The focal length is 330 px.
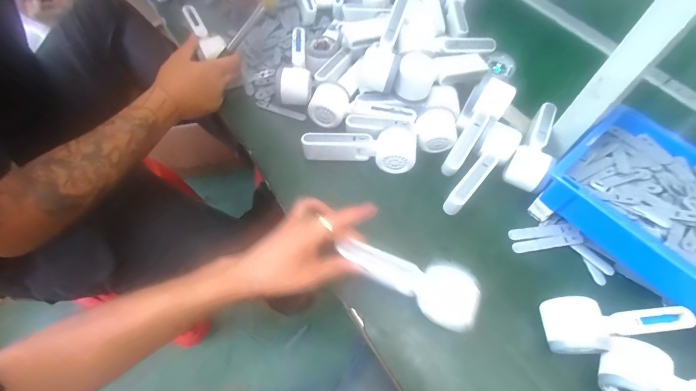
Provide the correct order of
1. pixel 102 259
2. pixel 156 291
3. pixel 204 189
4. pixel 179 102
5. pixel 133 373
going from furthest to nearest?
pixel 204 189 → pixel 133 373 → pixel 102 259 → pixel 179 102 → pixel 156 291

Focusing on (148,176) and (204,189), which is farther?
(204,189)

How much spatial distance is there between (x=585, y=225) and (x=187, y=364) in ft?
3.627

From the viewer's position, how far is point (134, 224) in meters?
0.572

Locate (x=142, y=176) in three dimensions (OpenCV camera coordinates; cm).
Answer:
(-32.5, -2.9, 51.9)

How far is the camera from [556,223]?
460 millimetres

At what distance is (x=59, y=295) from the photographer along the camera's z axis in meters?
0.525

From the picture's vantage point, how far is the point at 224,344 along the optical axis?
3.430 ft

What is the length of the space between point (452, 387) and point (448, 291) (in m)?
0.101

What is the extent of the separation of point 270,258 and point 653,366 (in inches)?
16.55

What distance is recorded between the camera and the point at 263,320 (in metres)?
1.069

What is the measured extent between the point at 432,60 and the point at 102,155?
1.592ft

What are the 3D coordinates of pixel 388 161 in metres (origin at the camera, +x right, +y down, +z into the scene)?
(0.059, -0.049, 0.478)

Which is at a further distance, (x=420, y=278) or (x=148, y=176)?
(x=148, y=176)

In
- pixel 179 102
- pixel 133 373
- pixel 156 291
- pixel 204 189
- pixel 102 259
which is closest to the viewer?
pixel 156 291

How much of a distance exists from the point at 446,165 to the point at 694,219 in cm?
29.0

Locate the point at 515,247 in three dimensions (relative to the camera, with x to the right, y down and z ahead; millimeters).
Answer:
(228, 70, 446)

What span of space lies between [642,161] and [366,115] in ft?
1.268

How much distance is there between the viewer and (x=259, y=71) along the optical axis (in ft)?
1.940

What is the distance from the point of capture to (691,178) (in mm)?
428

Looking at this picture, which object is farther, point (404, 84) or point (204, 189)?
point (204, 189)

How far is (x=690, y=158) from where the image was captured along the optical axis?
45.5 centimetres

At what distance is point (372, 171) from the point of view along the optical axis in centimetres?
51.3
